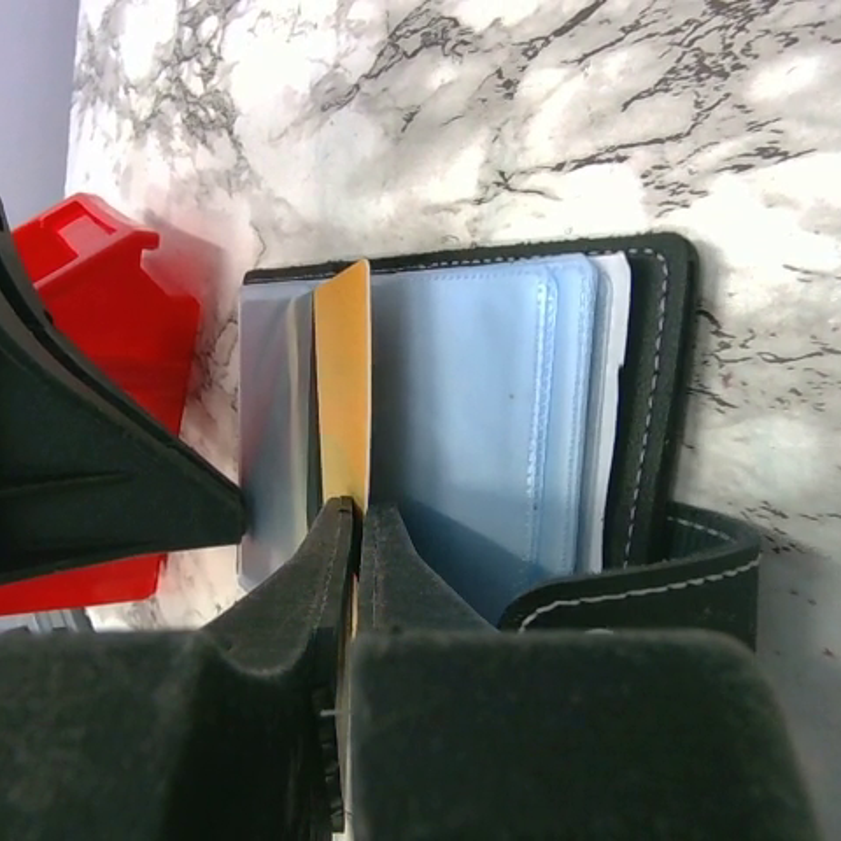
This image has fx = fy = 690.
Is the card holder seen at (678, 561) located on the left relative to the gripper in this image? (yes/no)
No.

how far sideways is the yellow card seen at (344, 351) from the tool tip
0.005 meters left.

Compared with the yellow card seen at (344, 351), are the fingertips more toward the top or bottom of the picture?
The fingertips are closer to the bottom edge than the yellow card seen at (344, 351).

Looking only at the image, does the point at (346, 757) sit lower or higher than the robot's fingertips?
The point at (346, 757) is lower in the image.

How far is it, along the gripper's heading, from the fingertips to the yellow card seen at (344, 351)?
0.031 meters from the fingertips.

